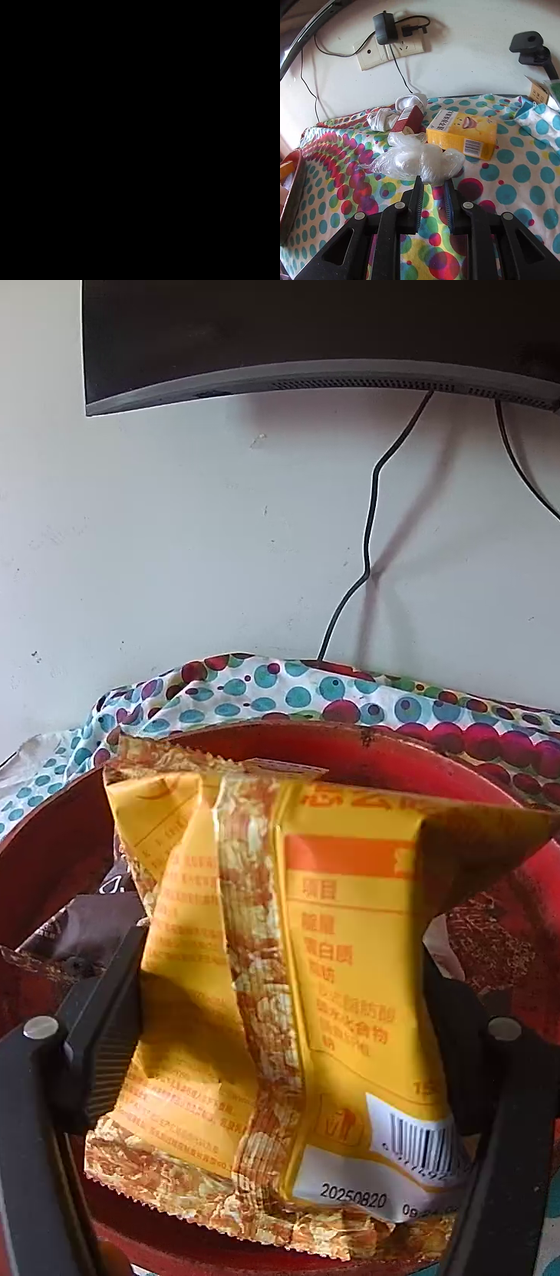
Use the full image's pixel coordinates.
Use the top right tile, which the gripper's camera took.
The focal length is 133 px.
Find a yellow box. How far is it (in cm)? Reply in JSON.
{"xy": [462, 133], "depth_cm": 15.1}
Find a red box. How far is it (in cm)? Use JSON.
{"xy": [409, 121], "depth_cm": 19.7}
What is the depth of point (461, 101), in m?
0.28
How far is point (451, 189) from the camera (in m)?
0.10
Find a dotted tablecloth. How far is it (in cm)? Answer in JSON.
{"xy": [520, 183], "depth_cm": 12.6}
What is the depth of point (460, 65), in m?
0.25
